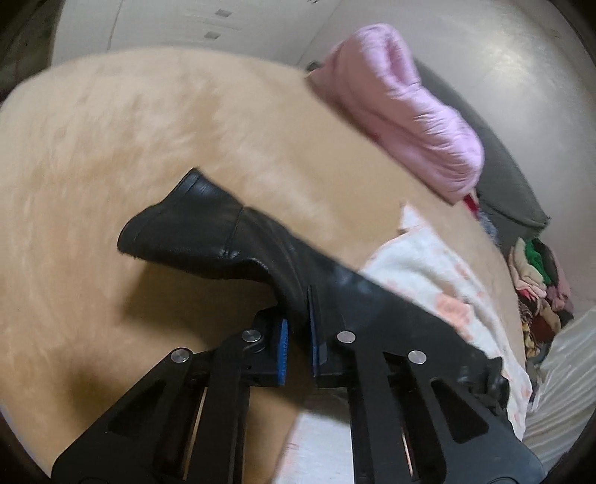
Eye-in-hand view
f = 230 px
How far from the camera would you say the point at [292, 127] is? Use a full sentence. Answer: The point at [292, 127] sits 42.9 centimetres from the camera.
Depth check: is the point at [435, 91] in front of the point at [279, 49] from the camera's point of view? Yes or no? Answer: Yes
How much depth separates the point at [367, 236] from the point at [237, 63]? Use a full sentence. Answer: From the camera, the point at [237, 63] is more distant than the point at [367, 236] by 25.2 centimetres.
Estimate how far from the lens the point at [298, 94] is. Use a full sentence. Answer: The z-distance from the camera to the point at [298, 94] is 63.0 centimetres.
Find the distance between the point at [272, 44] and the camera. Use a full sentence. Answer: Seen from the camera, the point at [272, 44] lies at a depth of 150.6 centimetres.
